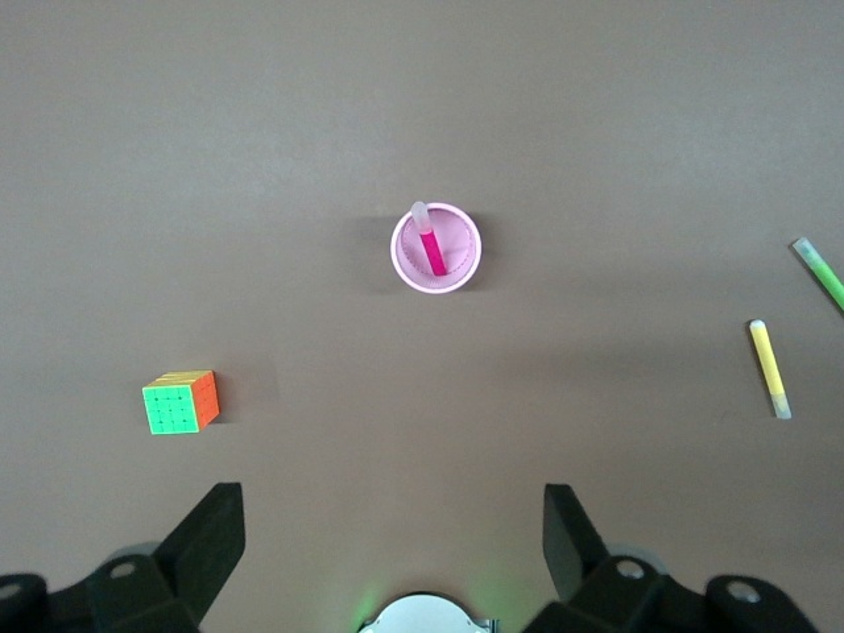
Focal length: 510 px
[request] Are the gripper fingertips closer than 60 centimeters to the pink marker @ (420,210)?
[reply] yes
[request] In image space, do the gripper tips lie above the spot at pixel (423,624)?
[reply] yes
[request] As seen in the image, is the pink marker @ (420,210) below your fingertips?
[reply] no
